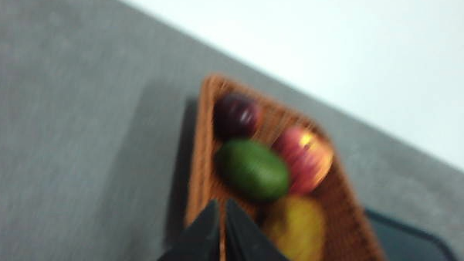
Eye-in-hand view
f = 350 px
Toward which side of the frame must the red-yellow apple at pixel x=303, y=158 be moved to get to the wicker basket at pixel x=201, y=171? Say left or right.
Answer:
left
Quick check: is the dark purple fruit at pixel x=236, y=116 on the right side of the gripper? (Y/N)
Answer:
Y.
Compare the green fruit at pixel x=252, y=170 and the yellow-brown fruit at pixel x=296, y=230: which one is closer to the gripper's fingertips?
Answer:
yellow-brown fruit
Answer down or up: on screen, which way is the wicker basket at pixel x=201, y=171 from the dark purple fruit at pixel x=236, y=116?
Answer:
down
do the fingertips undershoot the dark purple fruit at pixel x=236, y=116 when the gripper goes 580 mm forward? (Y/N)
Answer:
N.
